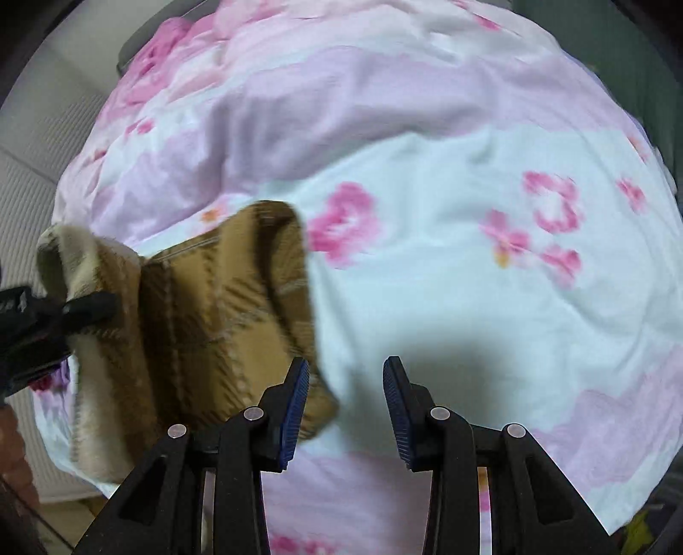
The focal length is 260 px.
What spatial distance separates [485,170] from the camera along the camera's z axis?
0.153 m

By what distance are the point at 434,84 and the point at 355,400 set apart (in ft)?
0.773

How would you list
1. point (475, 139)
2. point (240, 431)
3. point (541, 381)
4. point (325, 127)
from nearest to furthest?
1. point (240, 431)
2. point (541, 381)
3. point (475, 139)
4. point (325, 127)

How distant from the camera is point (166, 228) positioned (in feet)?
0.790

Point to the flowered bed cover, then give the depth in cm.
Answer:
[469,277], 15.5 cm

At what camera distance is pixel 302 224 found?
0.648 feet

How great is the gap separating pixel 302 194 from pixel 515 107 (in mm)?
196

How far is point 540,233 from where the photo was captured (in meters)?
0.142

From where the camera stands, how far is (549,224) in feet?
0.460

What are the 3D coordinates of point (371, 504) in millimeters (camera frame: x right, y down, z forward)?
(20, 159, 151)

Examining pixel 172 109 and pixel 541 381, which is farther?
pixel 172 109

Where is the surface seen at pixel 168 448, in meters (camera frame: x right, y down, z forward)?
(-0.049, 0.043, 0.051)

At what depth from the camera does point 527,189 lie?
0.146 m

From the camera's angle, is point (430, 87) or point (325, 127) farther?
point (325, 127)

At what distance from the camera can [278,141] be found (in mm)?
201

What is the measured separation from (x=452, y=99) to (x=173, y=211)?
298 millimetres

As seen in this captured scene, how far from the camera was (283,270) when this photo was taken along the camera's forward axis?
7.50 inches
